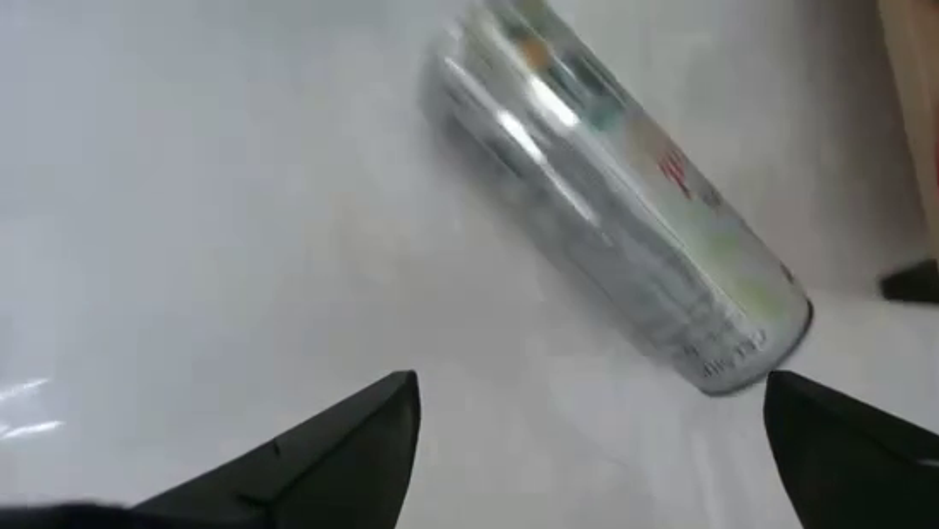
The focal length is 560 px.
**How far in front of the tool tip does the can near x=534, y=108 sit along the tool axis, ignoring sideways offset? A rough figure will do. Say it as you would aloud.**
Nine centimetres.

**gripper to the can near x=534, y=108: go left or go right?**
Left.

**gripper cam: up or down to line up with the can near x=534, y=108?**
Up.

